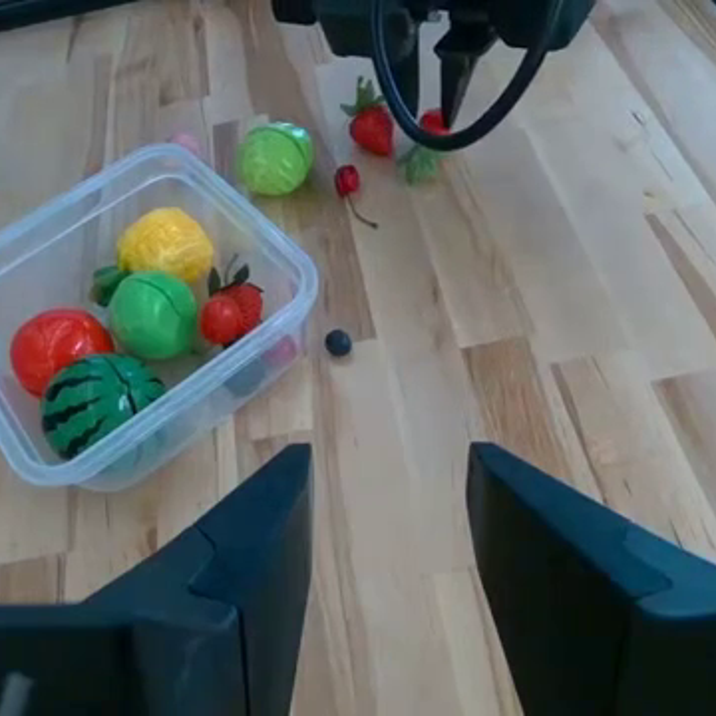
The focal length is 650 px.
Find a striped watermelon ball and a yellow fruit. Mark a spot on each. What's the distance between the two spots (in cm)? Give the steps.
Striped watermelon ball: pixel (106, 386), depth ≈ 32.1 cm
Yellow fruit: pixel (168, 245), depth ≈ 39.1 cm
Offset in the image plane ≈ 8.4 cm
Depth offset = 39.1 - 32.1 = 7.0 cm
Total distance = sqrt(offset in the image plane^2 + depth offset^2) = sqrt(8.4^2 + 7.0^2) = 10.9 cm
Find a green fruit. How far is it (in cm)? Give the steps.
Pixel: (277, 150)
Edges: (237, 160), (313, 160)
Size in pixels = 313 - 237 = 76 px
True size ≈ 5.4 cm
Depth = focal length * true size / size in pixels = 650 * 5.4 / 76 = 46.2 cm
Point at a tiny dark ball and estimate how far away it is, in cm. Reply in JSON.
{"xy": [335, 341], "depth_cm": 38.1}
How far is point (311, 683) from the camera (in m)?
0.287
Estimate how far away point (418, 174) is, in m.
0.454
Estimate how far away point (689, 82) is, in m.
0.477
